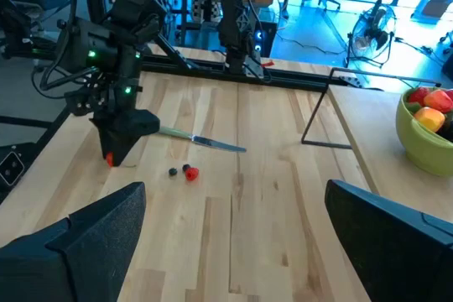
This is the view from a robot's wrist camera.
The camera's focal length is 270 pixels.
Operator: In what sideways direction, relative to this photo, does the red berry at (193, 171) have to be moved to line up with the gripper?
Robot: right
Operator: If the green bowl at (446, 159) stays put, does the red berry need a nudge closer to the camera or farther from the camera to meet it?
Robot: closer
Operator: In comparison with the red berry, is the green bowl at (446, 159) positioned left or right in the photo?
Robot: right
